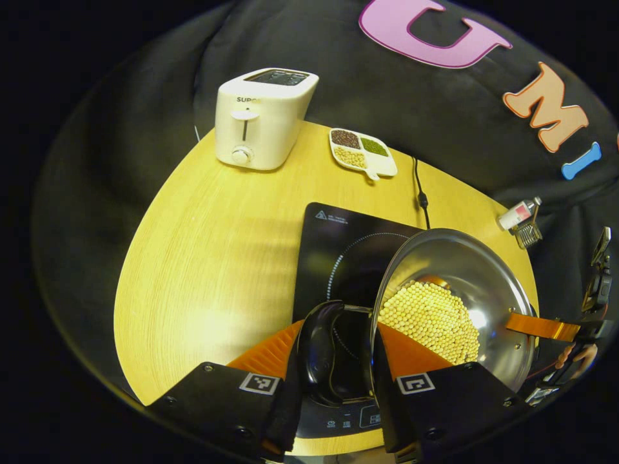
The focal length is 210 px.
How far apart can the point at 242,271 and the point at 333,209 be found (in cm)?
13.3

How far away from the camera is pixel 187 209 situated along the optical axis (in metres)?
0.236

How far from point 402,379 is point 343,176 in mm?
349

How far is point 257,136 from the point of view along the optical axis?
234 millimetres

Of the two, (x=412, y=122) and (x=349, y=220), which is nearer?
(x=349, y=220)

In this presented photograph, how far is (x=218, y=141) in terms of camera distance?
0.246m

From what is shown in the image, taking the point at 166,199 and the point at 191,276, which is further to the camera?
the point at 166,199

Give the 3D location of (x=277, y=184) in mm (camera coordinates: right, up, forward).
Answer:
(-49, 80, 298)

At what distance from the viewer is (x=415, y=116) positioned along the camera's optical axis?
14.11 inches

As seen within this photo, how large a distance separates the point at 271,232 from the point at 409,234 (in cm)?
18.3

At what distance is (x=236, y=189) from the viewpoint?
0.893ft

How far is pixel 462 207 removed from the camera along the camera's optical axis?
43.7 centimetres

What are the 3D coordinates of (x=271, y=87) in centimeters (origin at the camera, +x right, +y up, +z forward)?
(-5.1, 18.3, 17.4)

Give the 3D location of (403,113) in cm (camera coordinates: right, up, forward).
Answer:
(20.1, 31.2, 36.1)

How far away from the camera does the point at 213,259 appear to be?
0.215 m

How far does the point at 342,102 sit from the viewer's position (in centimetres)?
36.5

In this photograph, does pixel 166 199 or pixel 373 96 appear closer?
pixel 166 199

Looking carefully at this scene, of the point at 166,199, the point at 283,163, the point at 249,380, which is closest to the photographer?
the point at 249,380

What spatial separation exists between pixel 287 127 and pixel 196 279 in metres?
0.234

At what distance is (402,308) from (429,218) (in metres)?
0.264

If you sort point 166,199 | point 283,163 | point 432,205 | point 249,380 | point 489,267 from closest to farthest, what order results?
1. point 249,380
2. point 489,267
3. point 166,199
4. point 283,163
5. point 432,205

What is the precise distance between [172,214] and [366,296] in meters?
0.259

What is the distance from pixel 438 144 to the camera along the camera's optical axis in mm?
413
